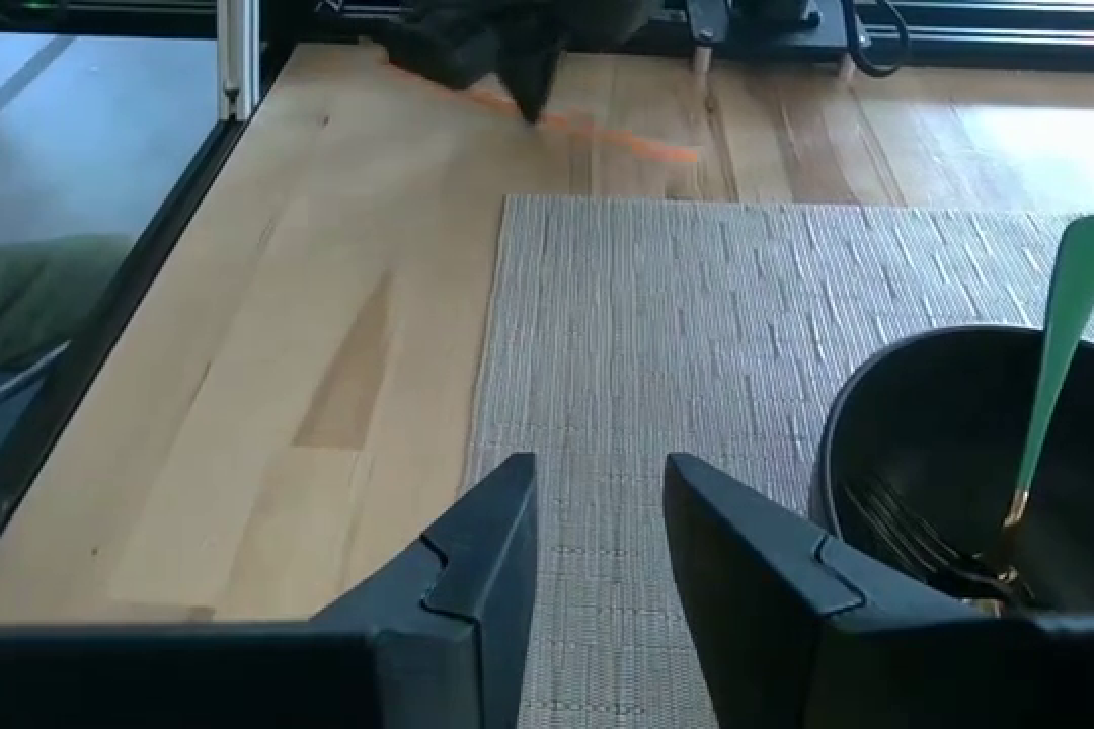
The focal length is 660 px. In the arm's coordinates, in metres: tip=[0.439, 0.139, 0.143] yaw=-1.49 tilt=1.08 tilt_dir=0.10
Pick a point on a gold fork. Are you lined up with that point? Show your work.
Gold fork: at (910, 537)
Going straight down, the gripper lands at: (594, 712)
Offset right in the picture ≈ 0.114 m
Offset up in the picture ≈ 0.050 m
Picture right, in the arm's axes = (cos(yaw), sin(yaw)) = (cos(-1.49), sin(-1.49)) = (0.081, -0.997)
Picture up, in the arm's axes = (-sin(yaw), cos(yaw)) = (0.997, 0.081)
Move = offset right * picture right + offset up * picture up = 0.114 * (0.081, -0.997) + 0.050 * (0.997, 0.081) = (0.059, -0.110) m
New position = tip + move = (0.439, 0.139) + (0.059, -0.110) = (0.498, 0.029) m
Distance to move = sqrt(0.059^2 + (-0.110)^2) = 0.125 m
Lined up (within 0.02 m)? 0.125 >= 0.02, so no
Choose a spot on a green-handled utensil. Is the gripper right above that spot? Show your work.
Green-handled utensil: at (1058, 347)
Going straight down, the gripper lands at: (594, 712)
Offset right in the picture ≈ 0.159 m
Offset up in the picture ≈ 0.091 m
Picture right, in the arm's axes = (cos(yaw), sin(yaw)) = (cos(-1.49), sin(-1.49)) = (0.081, -0.997)
Picture up, in the arm's axes = (-sin(yaw), cos(yaw)) = (0.997, 0.081)
Move = offset right * picture right + offset up * picture up = 0.159 * (0.081, -0.997) + 0.091 * (0.997, 0.081) = (0.104, -0.151) m
New position = tip + move = (0.439, 0.139) + (0.104, -0.151) = (0.543, -0.012) m
Distance to move = sqrt(0.104^2 + (-0.151)^2) = 0.183 m
Lined up (within 0.02 m)? 0.183 >= 0.02, so no
